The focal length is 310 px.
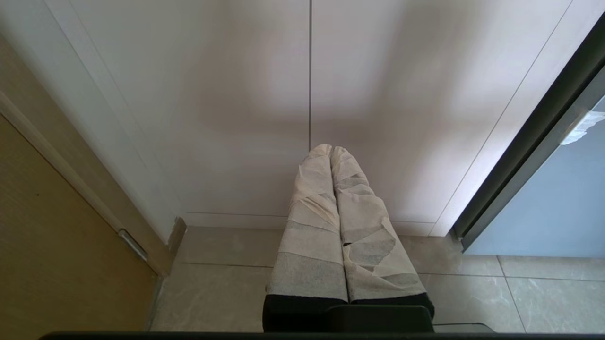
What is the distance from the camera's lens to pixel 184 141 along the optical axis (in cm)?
82.2

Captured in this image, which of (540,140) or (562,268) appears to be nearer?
(540,140)

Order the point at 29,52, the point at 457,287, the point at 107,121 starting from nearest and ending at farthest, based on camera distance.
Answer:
the point at 29,52 < the point at 107,121 < the point at 457,287

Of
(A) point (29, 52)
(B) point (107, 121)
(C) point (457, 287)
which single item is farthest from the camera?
(C) point (457, 287)

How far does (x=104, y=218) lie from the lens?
71.9cm

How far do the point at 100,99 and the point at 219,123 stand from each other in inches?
10.36

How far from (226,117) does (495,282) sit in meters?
1.037

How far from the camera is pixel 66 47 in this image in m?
0.588

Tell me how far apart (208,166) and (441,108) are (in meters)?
0.643

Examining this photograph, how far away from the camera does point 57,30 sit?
568 millimetres

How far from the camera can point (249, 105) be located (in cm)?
72.2

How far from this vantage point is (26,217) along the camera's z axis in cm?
52.0

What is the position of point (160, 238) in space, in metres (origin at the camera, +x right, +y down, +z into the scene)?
(-0.467, 0.209, 1.006)

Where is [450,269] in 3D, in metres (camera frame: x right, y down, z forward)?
(0.524, 0.337, 1.087)

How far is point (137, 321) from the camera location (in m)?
0.892

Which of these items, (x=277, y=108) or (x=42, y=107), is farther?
(x=277, y=108)

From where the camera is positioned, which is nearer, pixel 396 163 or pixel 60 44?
pixel 60 44

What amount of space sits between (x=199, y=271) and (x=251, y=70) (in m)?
0.751

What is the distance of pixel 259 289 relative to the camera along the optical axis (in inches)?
41.29

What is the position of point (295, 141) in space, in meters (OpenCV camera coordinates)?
(-0.021, -0.087, 0.813)

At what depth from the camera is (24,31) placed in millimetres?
497

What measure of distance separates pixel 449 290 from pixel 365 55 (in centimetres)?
84.8

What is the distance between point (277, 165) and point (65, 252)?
521mm
